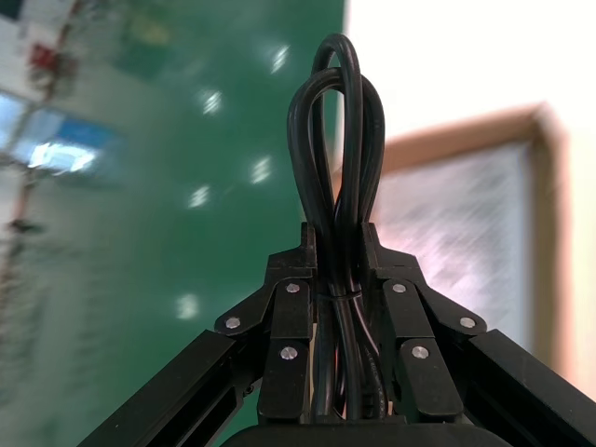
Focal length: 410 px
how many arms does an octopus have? An octopus has eight arms.
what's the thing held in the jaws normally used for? carrying power or data
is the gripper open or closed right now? It's closed on the bundle between its fingers.
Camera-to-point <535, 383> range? 8.2 centimetres
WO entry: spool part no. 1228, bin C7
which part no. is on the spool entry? 1228
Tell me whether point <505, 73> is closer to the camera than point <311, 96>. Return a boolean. false
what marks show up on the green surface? bright white light reflections
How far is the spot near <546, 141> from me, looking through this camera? 28.6 centimetres
